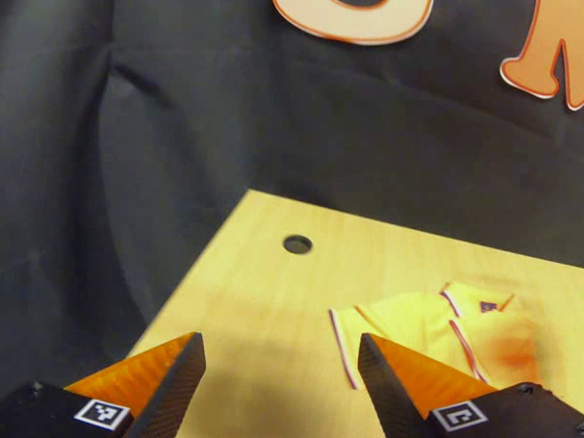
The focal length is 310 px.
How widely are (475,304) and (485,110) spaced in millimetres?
387

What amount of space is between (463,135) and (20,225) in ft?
2.726

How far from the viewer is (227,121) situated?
0.586m

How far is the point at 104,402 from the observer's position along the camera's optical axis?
69mm

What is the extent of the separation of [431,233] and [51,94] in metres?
0.831

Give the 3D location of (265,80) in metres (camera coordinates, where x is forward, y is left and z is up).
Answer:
(0.541, 0.051, 0.305)

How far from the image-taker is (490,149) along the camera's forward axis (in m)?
0.478

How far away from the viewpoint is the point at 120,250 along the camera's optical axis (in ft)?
2.195

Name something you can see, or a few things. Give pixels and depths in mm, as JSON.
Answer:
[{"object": "shirt", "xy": [436, 325], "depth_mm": 427}]

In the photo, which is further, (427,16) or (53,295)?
(53,295)

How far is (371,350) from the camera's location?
0.429ft

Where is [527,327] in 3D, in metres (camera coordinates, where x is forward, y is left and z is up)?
(0.393, -0.417, -0.223)

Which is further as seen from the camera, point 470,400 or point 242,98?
point 242,98

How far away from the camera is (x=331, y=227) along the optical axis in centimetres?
63.0

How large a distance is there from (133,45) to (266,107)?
0.310m

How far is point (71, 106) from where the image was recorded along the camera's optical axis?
1.392ft

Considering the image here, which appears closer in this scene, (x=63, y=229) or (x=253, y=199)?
(x=63, y=229)

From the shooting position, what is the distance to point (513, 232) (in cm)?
57.8
